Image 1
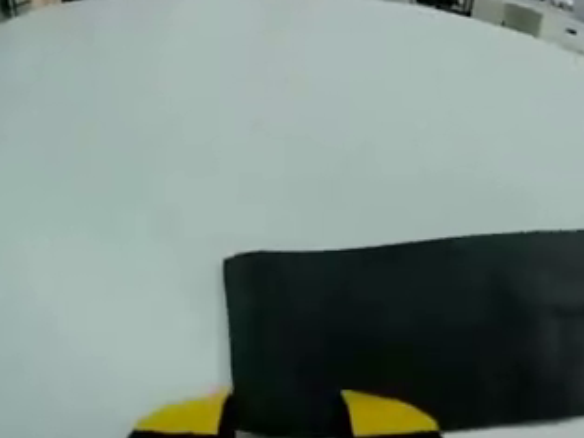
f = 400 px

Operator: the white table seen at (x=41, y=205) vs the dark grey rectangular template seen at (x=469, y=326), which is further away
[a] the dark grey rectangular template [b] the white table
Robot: b
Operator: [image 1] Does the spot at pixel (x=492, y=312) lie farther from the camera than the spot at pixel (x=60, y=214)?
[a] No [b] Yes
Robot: a
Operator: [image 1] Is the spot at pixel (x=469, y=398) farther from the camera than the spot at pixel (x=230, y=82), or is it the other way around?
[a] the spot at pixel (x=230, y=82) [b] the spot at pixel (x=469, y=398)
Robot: a
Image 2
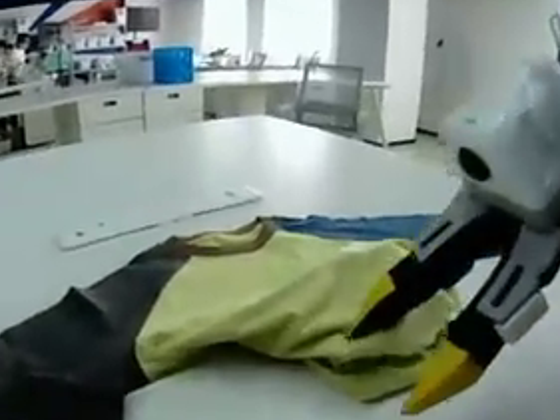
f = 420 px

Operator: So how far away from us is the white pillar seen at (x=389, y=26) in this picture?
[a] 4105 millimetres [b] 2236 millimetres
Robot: a
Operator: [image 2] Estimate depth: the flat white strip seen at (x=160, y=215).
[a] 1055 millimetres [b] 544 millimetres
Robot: b
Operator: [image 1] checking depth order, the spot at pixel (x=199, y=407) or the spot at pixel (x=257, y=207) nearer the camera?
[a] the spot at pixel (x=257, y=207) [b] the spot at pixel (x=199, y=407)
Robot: b
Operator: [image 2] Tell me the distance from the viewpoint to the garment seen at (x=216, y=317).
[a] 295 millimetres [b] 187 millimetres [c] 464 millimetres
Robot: a
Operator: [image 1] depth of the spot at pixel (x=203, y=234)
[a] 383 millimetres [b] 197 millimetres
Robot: b
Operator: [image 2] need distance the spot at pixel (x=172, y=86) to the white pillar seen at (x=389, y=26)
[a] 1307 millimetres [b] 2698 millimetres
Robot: b
